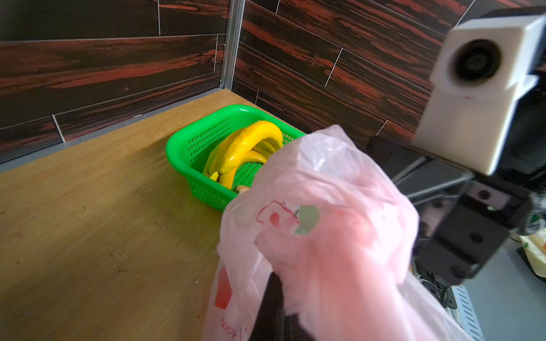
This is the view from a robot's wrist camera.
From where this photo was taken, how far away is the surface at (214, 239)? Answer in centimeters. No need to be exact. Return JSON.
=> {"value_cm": 32}
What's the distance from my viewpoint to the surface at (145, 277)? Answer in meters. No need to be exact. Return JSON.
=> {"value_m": 0.26}
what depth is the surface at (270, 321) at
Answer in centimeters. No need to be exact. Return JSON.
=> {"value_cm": 6}
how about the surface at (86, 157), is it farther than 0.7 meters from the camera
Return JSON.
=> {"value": false}
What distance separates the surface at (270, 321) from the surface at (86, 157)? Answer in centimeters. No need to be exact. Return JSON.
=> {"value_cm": 45}
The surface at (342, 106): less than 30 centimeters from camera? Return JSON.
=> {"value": false}
